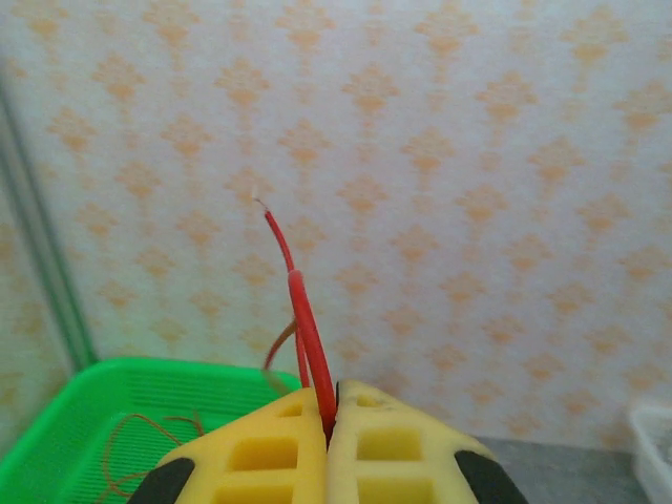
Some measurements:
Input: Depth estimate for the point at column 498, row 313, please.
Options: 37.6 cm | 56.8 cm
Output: 56.8 cm
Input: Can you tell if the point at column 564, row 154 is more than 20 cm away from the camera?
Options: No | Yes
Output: Yes
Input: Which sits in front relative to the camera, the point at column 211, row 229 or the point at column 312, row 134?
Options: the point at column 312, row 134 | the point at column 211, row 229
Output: the point at column 312, row 134
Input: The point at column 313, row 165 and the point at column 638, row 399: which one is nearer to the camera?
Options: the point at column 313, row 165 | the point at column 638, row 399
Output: the point at column 313, row 165
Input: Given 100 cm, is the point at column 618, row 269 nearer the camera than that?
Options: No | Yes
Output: Yes
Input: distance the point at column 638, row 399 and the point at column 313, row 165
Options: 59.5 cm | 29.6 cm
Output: 59.5 cm
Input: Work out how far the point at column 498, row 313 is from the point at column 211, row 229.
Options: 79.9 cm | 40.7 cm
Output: 40.7 cm
